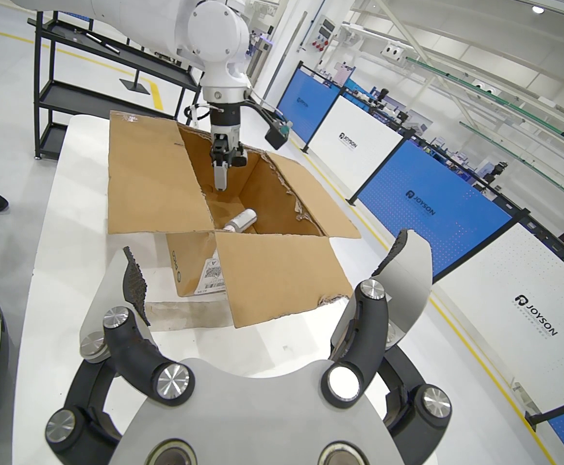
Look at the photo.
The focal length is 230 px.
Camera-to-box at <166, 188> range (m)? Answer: 0.31
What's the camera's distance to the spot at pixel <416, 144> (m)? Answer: 2.99
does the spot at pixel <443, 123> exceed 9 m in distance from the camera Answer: no
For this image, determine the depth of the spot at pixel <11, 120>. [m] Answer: 1.35
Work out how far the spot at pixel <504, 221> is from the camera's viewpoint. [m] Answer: 2.28
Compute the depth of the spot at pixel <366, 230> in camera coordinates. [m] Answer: 3.03
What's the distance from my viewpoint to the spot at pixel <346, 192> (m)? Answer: 3.68
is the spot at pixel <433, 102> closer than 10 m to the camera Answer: yes
